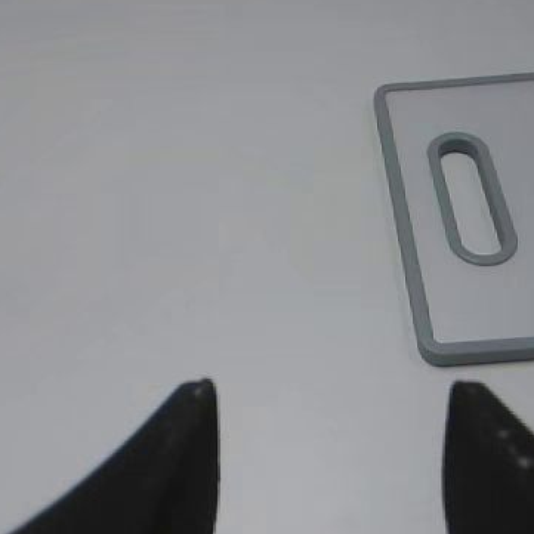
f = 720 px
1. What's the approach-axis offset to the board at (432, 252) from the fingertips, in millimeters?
293 mm.
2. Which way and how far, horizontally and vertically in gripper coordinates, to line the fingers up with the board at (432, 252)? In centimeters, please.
Right 6.3 cm, down 8.1 cm.
